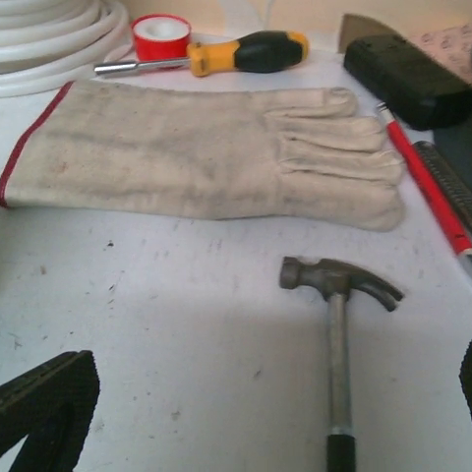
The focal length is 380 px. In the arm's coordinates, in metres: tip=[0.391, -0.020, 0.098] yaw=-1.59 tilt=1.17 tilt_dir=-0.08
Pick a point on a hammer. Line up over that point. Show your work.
Hammer: pixel (336, 306)
Going straight down, the gripper lands at: (244, 442)
Gap right in the picture ≈ 0.043 m
Gap up in the picture ≈ 0.063 m
Picture right, in the arm's axes = (cos(yaw), sin(yaw)) = (cos(-1.59), sin(-1.59)) = (-0.019, -1.000)
Picture up, in the arm's axes = (-sin(yaw), cos(yaw)) = (1.000, -0.019)
Move = gap right × picture right + gap up × picture up = 0.043 × (-0.019, -1.000) + 0.063 × (1.000, -0.019) = (0.062, -0.044) m
Goal = tip + move = (0.391, -0.020) + (0.062, -0.044) = (0.453, -0.064) m
Length of the move = √(0.062² + (-0.044)²) = 0.076 m
Lined up to begin with (within 0.02 m)? 0.076 ≥ 0.02, so no
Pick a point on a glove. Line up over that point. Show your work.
Glove: pixel (204, 157)
Going straight down, the gripper lands at: (244, 442)
Gap right in the picture ≈ -0.036 m
Gap up in the picture ≈ 0.151 m
Picture right, in the arm's axes = (cos(yaw), sin(yaw)) = (cos(-1.59), sin(-1.59)) = (-0.019, -1.000)
Picture up, in the arm's axes = (-sin(yaw), cos(yaw)) = (1.000, -0.019)
Move = gap right × picture right + gap up × picture up = -0.036 × (-0.019, -1.000) + 0.151 × (1.000, -0.019) = (0.152, 0.033) m
Goal = tip + move = (0.391, -0.020) + (0.152, 0.033) = (0.543, 0.013) m
Length of the move = √(0.152² + 0.033²) = 0.156 m
Lined up to begin with (within 0.02 m)? 0.156 ≥ 0.02, so no
